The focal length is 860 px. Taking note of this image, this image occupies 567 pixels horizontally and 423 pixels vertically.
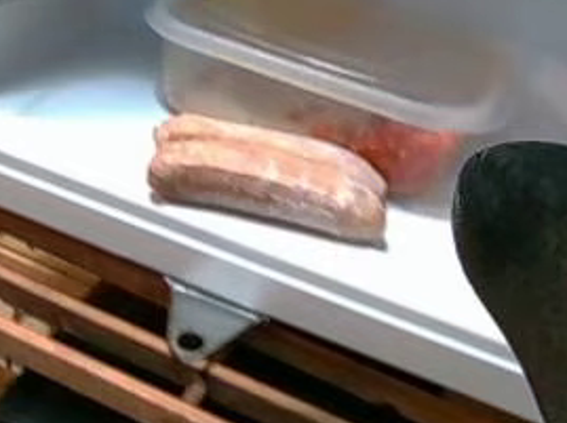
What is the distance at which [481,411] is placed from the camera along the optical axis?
1.310 feet

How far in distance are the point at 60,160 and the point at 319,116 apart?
130mm

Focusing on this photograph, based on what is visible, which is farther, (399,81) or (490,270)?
(399,81)

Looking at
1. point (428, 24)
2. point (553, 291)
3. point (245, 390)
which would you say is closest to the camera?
point (553, 291)

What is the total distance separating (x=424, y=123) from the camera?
408mm

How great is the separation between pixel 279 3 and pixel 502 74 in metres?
0.130

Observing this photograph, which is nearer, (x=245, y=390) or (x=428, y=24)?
(x=245, y=390)

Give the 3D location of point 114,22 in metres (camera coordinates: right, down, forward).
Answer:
(-0.114, -0.129, 0.559)

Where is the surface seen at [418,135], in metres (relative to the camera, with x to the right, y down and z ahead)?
(0.062, -0.037, 0.418)

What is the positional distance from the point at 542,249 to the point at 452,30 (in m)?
0.441

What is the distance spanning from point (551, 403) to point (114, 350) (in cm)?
31.0

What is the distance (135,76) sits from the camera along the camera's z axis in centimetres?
50.0

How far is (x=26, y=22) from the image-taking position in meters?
0.474

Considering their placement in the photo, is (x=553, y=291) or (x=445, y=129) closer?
(x=553, y=291)

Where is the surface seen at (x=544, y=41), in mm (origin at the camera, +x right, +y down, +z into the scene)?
(146, -98, 505)

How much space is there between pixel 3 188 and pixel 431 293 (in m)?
0.207

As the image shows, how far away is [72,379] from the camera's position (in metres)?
0.360

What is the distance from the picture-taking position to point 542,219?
9.0cm

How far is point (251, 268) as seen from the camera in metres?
0.388

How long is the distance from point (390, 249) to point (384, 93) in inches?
2.86

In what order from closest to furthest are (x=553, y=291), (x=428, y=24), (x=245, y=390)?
1. (x=553, y=291)
2. (x=245, y=390)
3. (x=428, y=24)

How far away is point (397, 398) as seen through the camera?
0.402 meters

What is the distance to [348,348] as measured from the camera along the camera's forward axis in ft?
1.341
